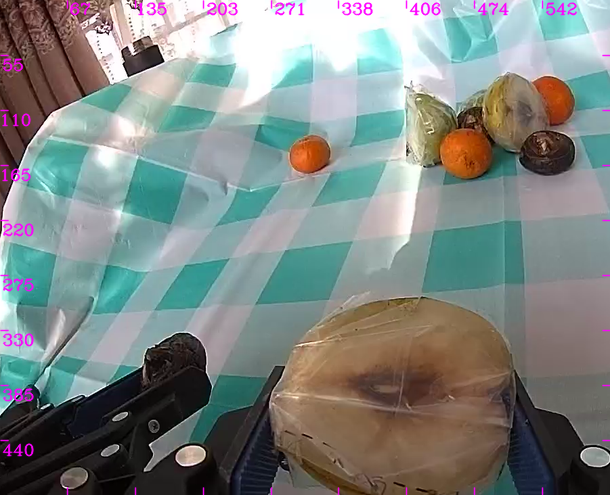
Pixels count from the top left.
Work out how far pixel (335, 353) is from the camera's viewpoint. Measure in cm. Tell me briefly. 10.4 cm, roughly.
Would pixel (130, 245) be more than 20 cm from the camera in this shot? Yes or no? yes
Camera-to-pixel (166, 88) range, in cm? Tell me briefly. The camera is 47.5 cm from pixel (166, 88).
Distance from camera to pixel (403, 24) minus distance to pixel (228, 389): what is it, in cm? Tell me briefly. 20.4 cm behind.
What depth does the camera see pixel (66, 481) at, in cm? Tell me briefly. About 6.7 cm from the camera.
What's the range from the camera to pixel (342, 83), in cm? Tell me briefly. About 47.6 cm.
